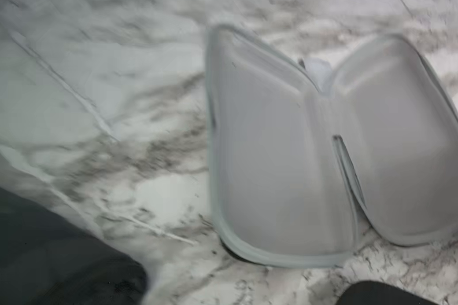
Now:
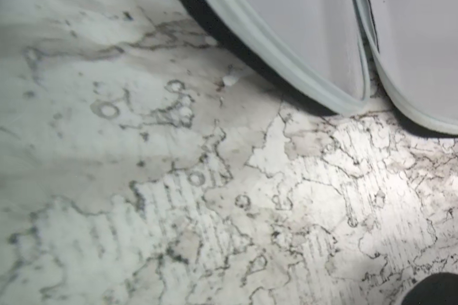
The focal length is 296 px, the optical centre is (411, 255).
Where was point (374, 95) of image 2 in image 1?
[366, 231]
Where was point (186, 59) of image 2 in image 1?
[245, 265]
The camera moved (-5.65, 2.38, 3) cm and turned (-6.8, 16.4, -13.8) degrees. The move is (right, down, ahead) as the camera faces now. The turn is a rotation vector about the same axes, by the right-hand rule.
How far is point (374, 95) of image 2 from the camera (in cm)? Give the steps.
Match in image 1: (366, 231)
Lens distortion: small, but non-square pixels can throw off triangulation
Depth by eye: about 14.8 cm
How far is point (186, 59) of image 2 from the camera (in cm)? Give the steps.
Match in image 1: (245, 265)
Lens distortion: small, but non-square pixels can throw off triangulation
Depth by eye: about 10.7 cm
